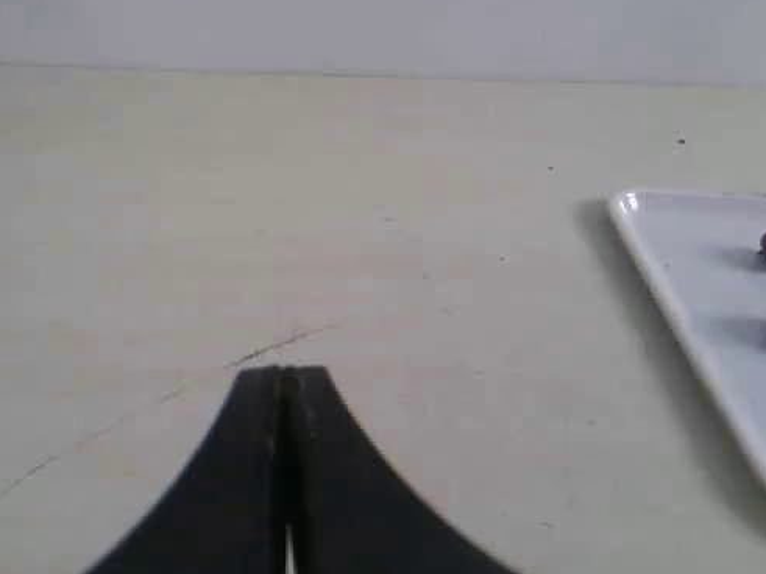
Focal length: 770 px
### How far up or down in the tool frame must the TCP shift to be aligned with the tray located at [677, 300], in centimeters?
down: 12.0

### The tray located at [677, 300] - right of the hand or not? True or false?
True.

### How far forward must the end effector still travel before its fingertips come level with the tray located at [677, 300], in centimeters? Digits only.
28.4

